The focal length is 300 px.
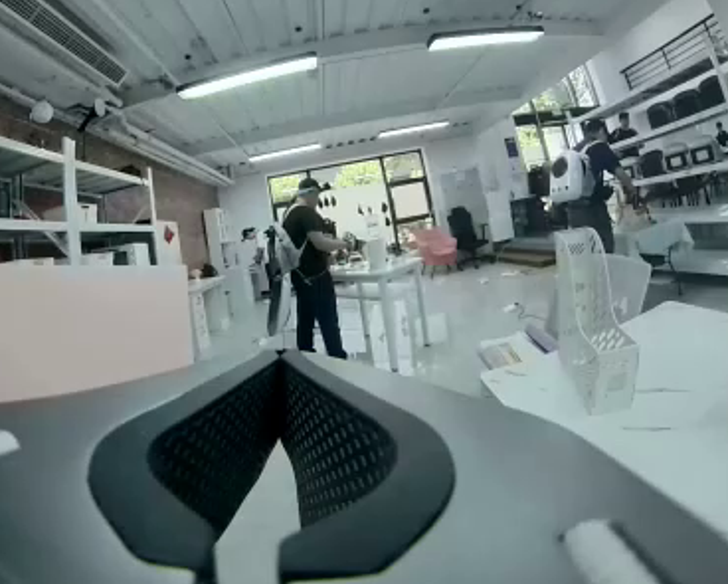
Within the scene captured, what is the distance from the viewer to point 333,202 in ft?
16.487

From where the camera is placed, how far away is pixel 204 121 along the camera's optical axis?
309.8 centimetres

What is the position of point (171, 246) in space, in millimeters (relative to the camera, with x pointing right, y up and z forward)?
(-1890, 376, 2545)

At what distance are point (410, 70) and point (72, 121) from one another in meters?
3.789

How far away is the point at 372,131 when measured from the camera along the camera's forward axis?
14.875 ft

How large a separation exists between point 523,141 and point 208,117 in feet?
18.903

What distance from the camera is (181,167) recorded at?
11.612 feet

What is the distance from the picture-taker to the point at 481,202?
5.617 m

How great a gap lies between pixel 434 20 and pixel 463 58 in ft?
3.517

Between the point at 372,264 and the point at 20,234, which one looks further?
the point at 372,264

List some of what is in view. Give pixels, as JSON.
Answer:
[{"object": "folder", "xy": [56, 329]}, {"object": "file holder", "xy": [596, 317]}]

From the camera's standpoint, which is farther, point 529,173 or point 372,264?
point 529,173

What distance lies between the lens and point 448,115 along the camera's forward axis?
456.5 cm

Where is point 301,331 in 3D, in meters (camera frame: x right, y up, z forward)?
(-0.490, -0.330, 2.442)

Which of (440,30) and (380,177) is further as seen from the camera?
(380,177)

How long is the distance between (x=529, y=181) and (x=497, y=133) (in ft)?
3.809

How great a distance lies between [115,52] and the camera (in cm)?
131.6

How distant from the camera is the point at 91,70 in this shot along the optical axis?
3.902ft
